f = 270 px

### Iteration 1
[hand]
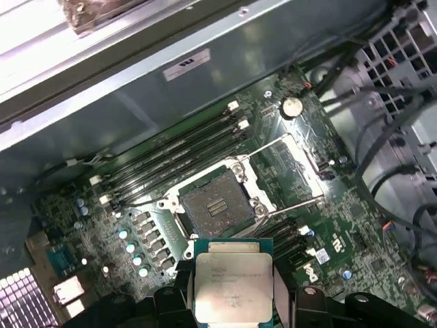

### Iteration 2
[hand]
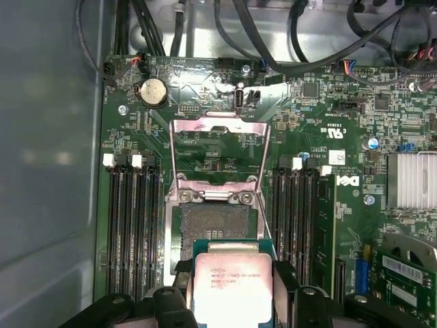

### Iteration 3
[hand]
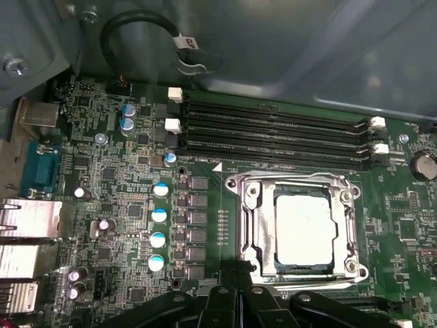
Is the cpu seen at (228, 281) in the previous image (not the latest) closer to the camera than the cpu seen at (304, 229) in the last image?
Yep.
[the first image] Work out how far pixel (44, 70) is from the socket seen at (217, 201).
0.232 metres.
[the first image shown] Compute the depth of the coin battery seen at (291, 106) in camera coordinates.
0.271 metres.
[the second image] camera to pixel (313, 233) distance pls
0.207 metres.
